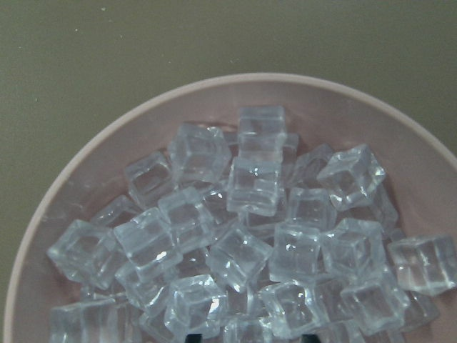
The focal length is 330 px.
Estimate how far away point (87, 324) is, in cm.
15.4
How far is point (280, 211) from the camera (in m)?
0.17
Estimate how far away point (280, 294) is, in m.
0.17
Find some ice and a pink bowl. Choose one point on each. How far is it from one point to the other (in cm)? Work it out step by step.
Ice: pixel (242, 250), depth ≈ 16.5 cm
Pink bowl: pixel (108, 172), depth ≈ 15.8 cm
Difference across the image ≈ 7.5 cm
Depth difference = 16.5 - 15.8 = 0.7 cm
Total distance = √(difference across the image² + depth difference²) = √(7.5² + 0.7²) = 7.5 cm
